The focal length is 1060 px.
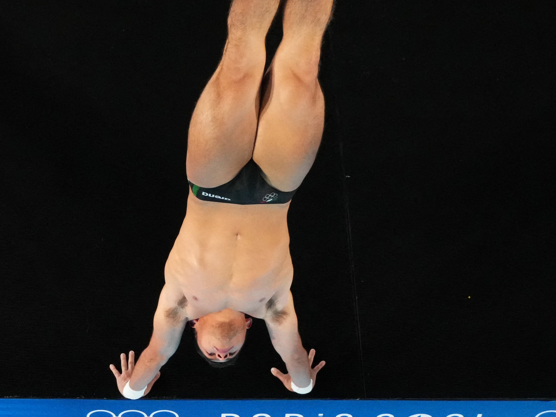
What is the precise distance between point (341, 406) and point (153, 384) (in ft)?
1.76

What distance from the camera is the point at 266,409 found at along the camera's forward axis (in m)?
3.05

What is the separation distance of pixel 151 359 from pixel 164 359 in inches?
2.8

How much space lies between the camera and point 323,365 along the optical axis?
3.03m

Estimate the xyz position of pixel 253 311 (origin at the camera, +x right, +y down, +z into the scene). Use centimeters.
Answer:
(-7, 28, 287)

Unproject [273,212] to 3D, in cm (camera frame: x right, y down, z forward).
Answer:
(-1, 1, 265)

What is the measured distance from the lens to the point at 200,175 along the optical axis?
250 centimetres

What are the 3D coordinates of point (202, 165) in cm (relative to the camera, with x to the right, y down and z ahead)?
(-18, -10, 246)

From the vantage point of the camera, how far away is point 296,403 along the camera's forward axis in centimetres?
302

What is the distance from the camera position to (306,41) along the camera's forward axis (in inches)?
92.4

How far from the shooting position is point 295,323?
2847 mm

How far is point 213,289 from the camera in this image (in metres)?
2.71

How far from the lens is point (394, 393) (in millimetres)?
3003

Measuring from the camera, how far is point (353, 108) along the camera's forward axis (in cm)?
361
